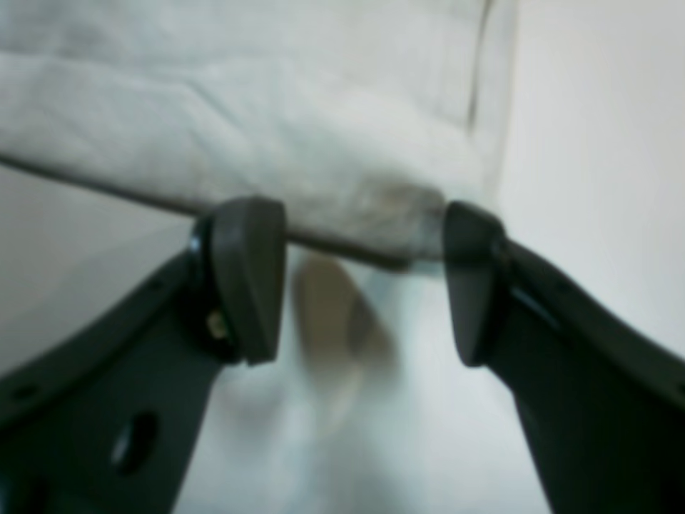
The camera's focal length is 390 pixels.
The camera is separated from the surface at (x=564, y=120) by 5.0 in.
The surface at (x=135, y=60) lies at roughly 5.0 in from the camera.
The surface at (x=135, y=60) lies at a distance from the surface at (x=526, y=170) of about 5.2 in.
